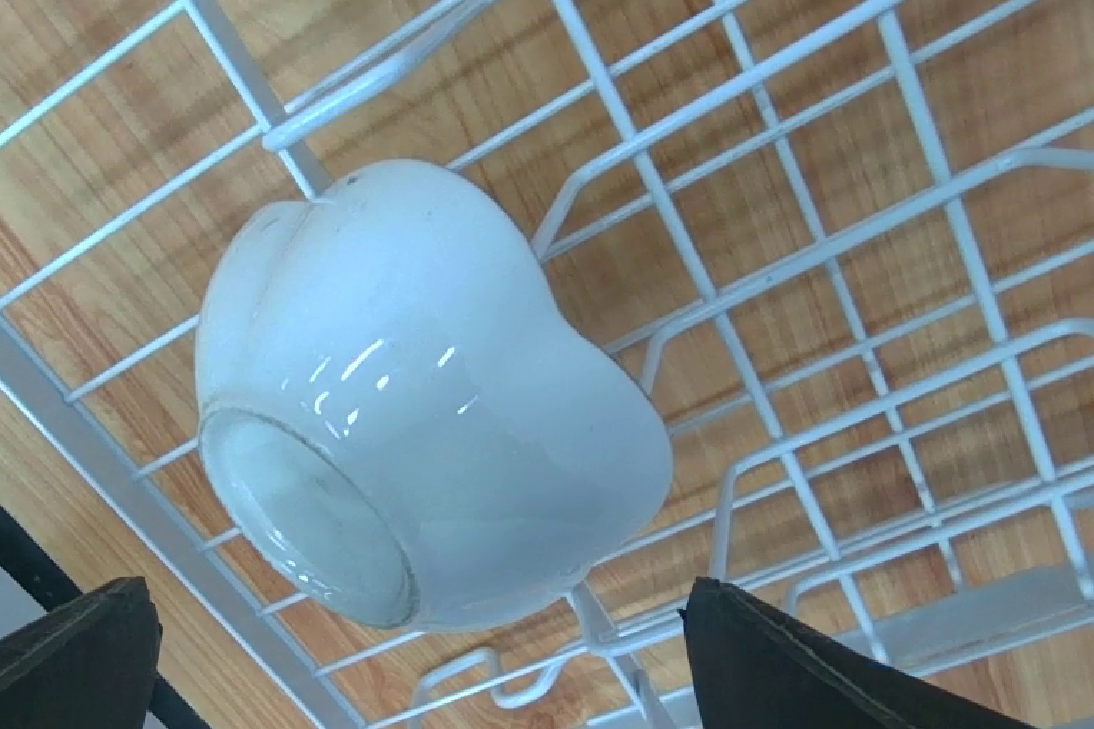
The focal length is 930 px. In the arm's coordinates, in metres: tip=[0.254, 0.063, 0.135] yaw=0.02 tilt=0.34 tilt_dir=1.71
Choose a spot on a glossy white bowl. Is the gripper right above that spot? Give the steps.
Glossy white bowl: pixel (437, 444)
Spot straight below the gripper: (420, 575)
Gap right in the image ≈ 0.003 m
Gap up in the image ≈ 0.024 m
Image right, in the arm's axes = (cos(yaw), sin(yaw)) = (cos(0.02), sin(0.02)) = (1.000, 0.020)
Image up, in the arm's axes = (-sin(yaw), cos(yaw)) = (-0.020, 1.000)
Move = gap right × image right + gap up × image up = 0.003 × (1.000, 0.020) + 0.024 × (-0.020, 1.000) = (0.003, 0.024) m
Target = tip + move = (0.254, 0.063) + (0.003, 0.024) = (0.257, 0.087) m
Length of the move = √(0.003² + 0.024²) = 0.024 m
Lined up (within 0.02 m)? 0.024 ≥ 0.02, so no
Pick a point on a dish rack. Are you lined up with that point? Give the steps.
Dish rack: pixel (990, 616)
Spot straight below the gripper: (420, 575)
Gap right in the image ≈ 0.138 m
Gap up in the image ≈ -0.053 m
Image right, in the arm's axes = (cos(yaw), sin(yaw)) = (cos(0.02), sin(0.02)) = (1.000, 0.020)
Image up, in the arm's axes = (-sin(yaw), cos(yaw)) = (-0.020, 1.000)
Move = gap right × image right + gap up × image up = 0.138 × (1.000, 0.020) + (-0.053) × (-0.020, 1.000) = (0.139, -0.050) m
Target = tip + move = (0.254, 0.063) + (0.139, -0.050) = (0.393, 0.013) m
Length of the move = √(0.139² + (-0.050)²) = 0.148 m
Lined up (within 0.02 m)? 0.148 ≥ 0.02, so no
